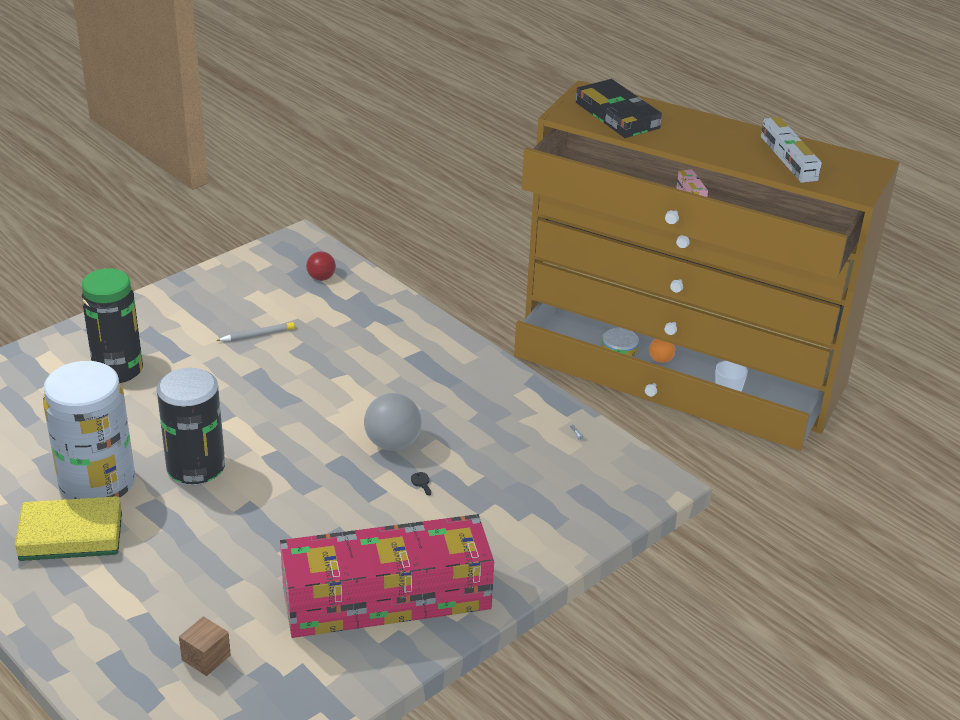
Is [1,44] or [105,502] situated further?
[1,44]

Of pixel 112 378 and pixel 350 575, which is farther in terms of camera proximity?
pixel 112 378

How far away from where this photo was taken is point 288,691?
56.00 inches

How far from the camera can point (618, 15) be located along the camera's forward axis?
495.8cm

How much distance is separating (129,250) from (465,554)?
2434mm

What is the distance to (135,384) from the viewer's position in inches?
70.63

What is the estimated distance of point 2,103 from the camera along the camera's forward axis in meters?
4.305

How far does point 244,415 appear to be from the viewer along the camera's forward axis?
5.754 ft

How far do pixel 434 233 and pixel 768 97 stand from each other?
1307mm

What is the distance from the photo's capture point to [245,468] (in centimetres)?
167.8

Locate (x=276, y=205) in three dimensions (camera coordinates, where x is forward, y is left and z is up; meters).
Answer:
(3.903, 0.540, 0.410)

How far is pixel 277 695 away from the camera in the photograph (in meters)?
1.418

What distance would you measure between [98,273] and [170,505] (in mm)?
309

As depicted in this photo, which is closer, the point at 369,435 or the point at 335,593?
the point at 335,593

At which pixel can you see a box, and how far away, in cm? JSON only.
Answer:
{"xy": [386, 575], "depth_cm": 145.4}

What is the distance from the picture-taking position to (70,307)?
3500mm

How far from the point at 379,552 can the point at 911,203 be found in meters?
2.921

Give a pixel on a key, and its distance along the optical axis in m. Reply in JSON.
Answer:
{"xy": [421, 481], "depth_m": 1.665}

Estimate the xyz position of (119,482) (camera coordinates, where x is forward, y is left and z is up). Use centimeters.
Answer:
(161.2, 39.5, -13.4)
